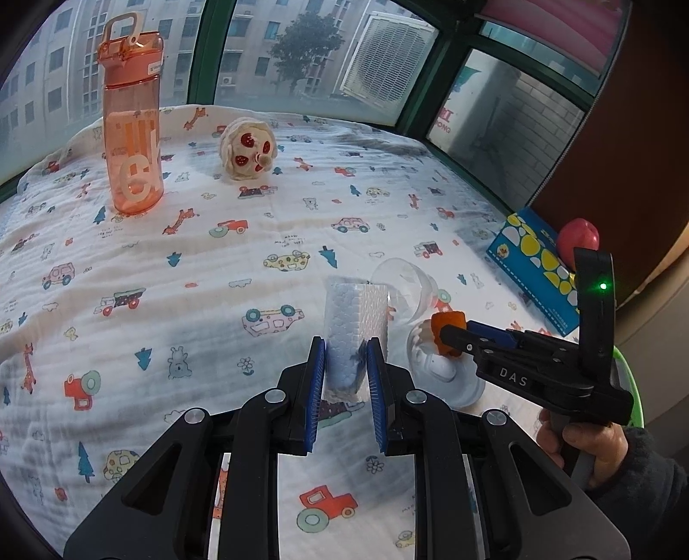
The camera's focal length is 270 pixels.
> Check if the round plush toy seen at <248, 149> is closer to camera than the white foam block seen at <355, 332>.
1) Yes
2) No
2)
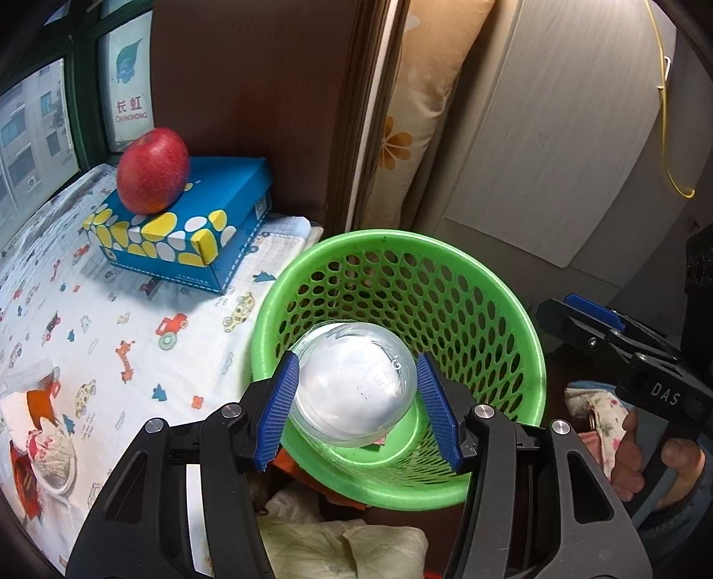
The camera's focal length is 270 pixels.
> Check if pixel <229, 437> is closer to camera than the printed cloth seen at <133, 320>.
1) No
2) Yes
2)
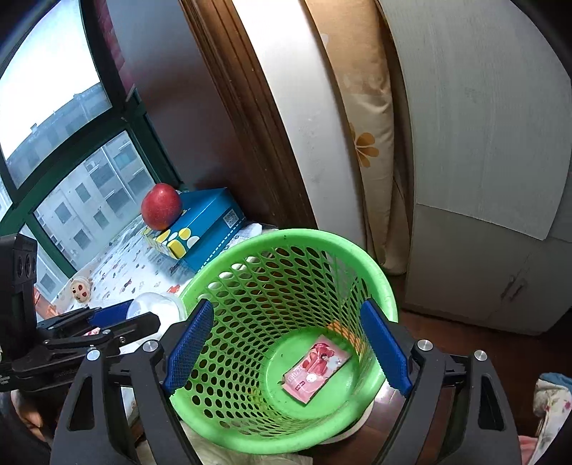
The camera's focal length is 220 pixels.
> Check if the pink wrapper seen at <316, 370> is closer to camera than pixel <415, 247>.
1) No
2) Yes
2)
